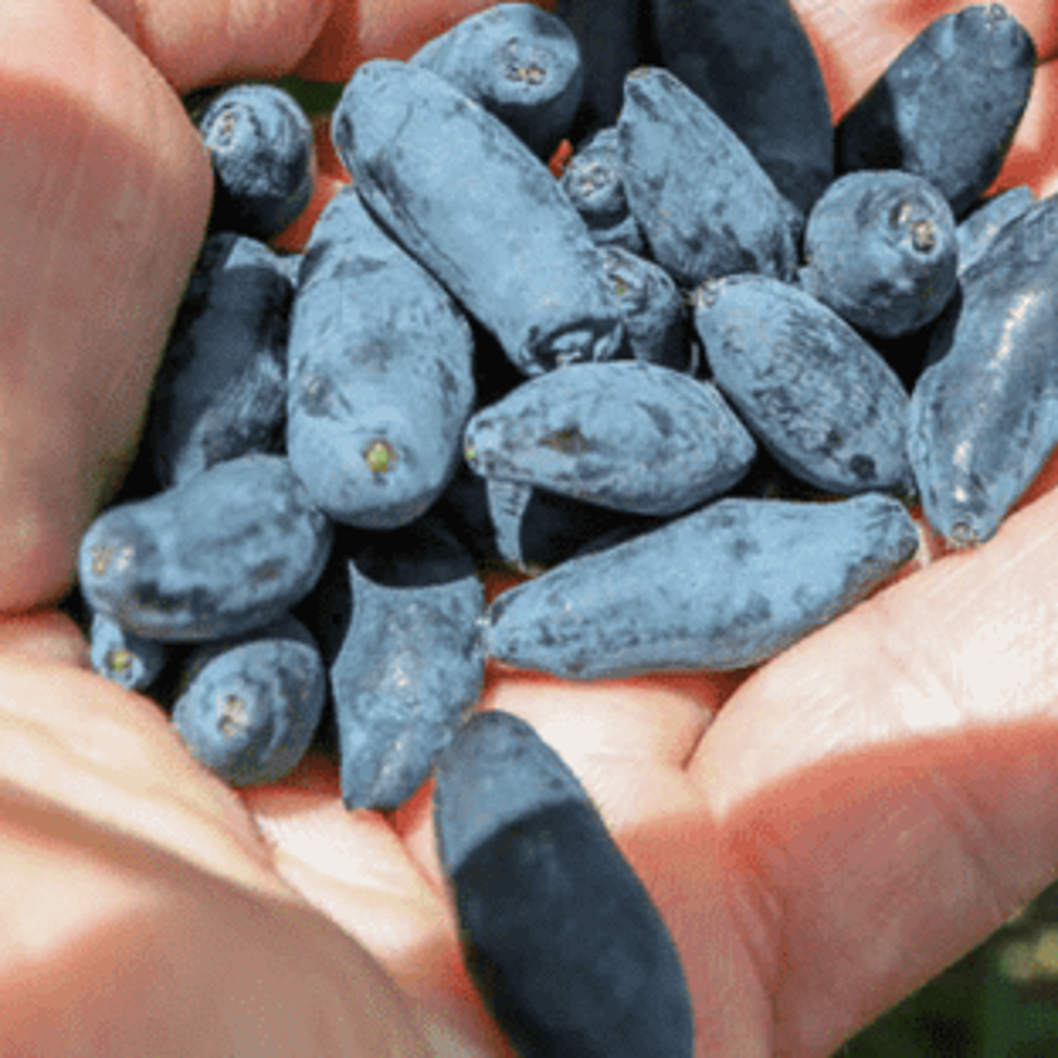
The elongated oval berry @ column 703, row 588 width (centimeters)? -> 1.2 cm
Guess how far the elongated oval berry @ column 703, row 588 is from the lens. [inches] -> 7.4 in
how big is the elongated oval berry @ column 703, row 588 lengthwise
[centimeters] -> 3.4 cm
